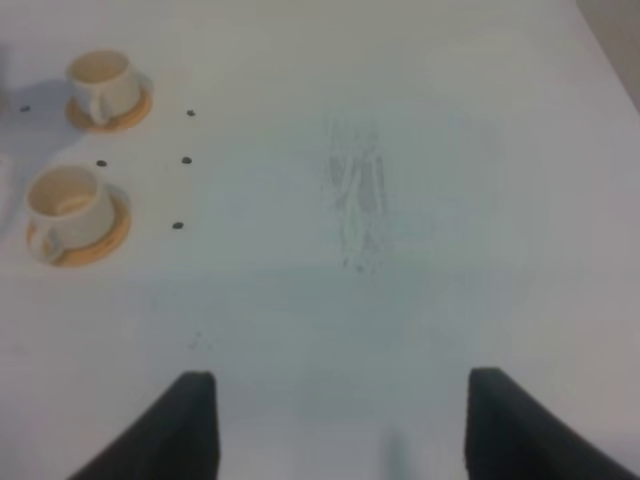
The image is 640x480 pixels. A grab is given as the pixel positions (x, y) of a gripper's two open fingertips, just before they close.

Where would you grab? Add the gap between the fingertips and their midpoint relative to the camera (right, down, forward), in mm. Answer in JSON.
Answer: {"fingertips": [[23, 241], [127, 201]], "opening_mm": 76, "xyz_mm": [-176, -17, 443]}

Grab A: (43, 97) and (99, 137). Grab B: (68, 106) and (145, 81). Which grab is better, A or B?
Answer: B

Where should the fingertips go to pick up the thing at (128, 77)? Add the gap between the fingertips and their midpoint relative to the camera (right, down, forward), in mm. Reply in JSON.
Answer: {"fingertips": [[63, 105], [152, 84]], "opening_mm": 78, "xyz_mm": [-185, -132, 537]}

